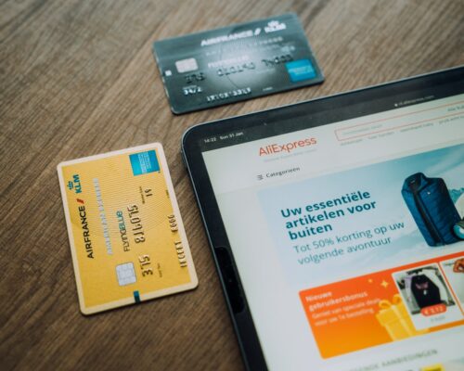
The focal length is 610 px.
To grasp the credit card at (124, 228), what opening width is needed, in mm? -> Maybe 57 mm.
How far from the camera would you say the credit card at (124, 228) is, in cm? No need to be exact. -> Approximately 31 cm.
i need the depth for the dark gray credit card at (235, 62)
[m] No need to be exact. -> About 0.35 m.
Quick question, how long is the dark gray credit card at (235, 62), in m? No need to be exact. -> About 0.09 m.
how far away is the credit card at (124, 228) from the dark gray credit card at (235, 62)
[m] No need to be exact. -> approx 0.12 m
